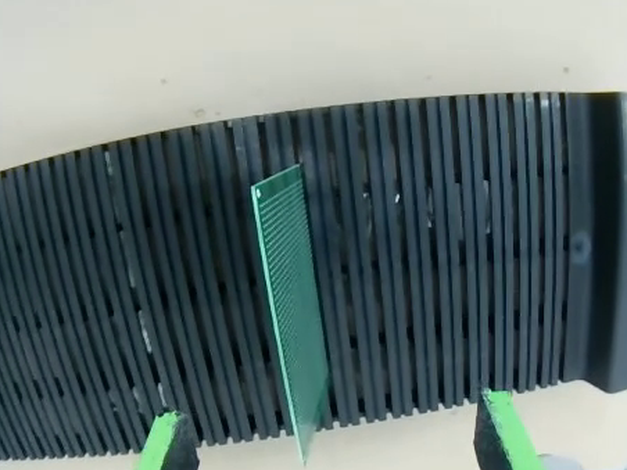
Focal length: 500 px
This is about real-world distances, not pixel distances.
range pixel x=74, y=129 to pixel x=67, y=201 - 42 mm.
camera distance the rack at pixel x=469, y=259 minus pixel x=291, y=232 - 39 mm.
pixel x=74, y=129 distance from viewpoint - 254 mm.
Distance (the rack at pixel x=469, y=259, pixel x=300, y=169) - 101 mm.
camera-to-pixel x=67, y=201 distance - 242 mm.
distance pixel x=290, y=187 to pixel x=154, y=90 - 97 mm.
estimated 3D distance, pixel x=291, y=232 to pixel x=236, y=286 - 57 mm.
